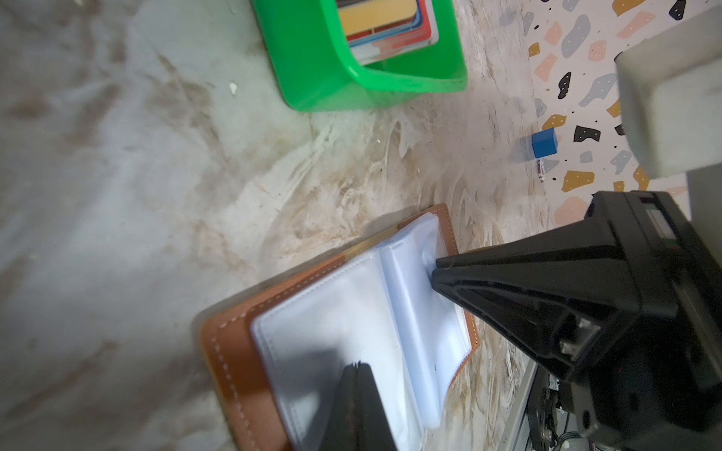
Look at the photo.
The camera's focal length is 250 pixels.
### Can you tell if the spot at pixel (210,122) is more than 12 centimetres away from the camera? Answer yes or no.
no

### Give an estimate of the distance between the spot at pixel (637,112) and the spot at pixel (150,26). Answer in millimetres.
163 millimetres

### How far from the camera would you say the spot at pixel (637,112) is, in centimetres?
9.3 centimetres

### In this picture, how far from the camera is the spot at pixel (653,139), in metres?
0.092 metres

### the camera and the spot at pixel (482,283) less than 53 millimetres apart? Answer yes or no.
no

